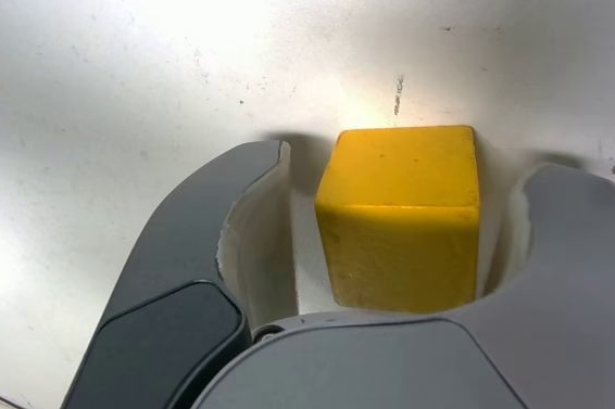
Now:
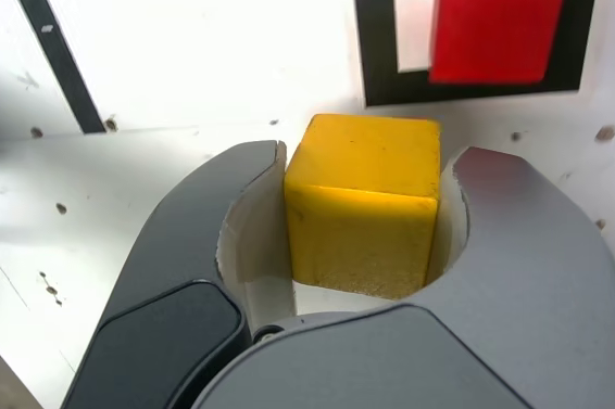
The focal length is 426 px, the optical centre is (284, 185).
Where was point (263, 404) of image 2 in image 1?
on the gripper
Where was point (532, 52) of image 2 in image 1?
out of view
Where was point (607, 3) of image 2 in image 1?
out of view
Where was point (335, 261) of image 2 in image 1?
moved
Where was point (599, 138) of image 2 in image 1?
out of view
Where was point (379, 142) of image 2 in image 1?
moved
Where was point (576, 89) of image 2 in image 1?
out of view
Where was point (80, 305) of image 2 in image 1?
out of view
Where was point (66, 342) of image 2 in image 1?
out of view
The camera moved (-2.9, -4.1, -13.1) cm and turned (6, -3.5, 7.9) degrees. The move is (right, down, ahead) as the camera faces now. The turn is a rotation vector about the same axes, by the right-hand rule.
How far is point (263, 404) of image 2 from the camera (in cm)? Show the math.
Same point in image 1: it moves with the camera, so can't triangulate
Estimated depth ≈ 5.3 cm
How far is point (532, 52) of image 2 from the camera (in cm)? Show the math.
Same point in image 1: out of view, so can't triangulate
Estimated depth ≈ 15.4 cm
